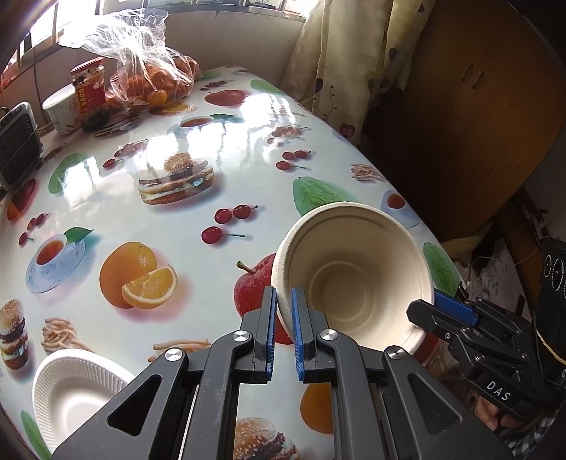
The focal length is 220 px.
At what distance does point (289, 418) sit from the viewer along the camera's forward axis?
5.15 inches

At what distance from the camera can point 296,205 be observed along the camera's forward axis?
248 mm

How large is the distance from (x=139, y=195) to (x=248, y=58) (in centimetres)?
60.7

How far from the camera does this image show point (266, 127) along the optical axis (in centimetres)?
32.5

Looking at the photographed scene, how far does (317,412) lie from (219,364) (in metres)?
0.137

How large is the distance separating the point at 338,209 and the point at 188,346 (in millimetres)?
161

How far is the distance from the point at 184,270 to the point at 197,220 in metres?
0.055

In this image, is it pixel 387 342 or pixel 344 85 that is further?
pixel 344 85

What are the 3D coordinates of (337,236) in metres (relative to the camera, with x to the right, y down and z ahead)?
(0.046, -0.001, 0.175)

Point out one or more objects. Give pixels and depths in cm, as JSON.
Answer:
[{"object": "fruit-print table", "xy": [106, 198], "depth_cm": 19.1}]

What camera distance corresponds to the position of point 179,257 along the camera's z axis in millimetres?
182

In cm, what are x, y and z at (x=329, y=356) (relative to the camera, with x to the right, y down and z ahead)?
(1.8, 4.5, 7.2)

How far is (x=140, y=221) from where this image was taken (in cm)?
19.0

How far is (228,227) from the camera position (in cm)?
21.2

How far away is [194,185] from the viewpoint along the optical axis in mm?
230

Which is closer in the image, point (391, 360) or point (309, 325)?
point (391, 360)

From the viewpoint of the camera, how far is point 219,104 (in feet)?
1.134

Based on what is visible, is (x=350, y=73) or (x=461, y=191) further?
(x=461, y=191)
